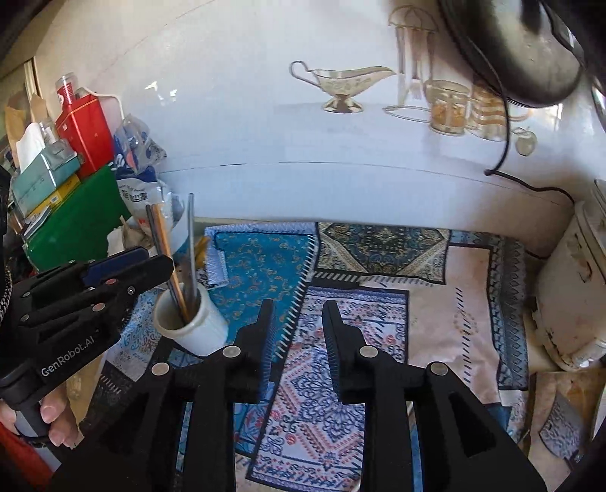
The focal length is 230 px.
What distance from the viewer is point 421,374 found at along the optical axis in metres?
0.066

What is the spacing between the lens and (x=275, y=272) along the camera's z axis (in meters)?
0.427

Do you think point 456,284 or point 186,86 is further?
point 456,284

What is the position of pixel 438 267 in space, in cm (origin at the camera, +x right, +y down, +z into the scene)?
(26.1, 3.2, 37.2)

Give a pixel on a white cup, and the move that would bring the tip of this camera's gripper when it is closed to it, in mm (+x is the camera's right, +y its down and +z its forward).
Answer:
(197, 326), offset (-127, 60, 139)

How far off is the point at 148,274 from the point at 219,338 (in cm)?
23.8

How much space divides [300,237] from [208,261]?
180mm

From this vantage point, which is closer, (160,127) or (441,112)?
(441,112)

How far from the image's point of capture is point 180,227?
1.374 ft

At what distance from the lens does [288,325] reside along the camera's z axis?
35.0 centimetres

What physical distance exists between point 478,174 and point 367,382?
354 mm

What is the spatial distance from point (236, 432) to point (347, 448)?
14.8cm

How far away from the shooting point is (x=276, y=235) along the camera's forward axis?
0.457 m

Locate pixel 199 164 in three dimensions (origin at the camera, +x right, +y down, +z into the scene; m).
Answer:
(-0.185, -0.164, 0.400)

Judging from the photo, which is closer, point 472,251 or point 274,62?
point 274,62

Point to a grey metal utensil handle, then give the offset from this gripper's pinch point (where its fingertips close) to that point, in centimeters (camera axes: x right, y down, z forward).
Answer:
(191,242), offset (-13.7, -4.6, 15.5)

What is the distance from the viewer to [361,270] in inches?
15.87

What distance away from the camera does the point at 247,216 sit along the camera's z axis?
46.7 cm

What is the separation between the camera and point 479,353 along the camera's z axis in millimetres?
250
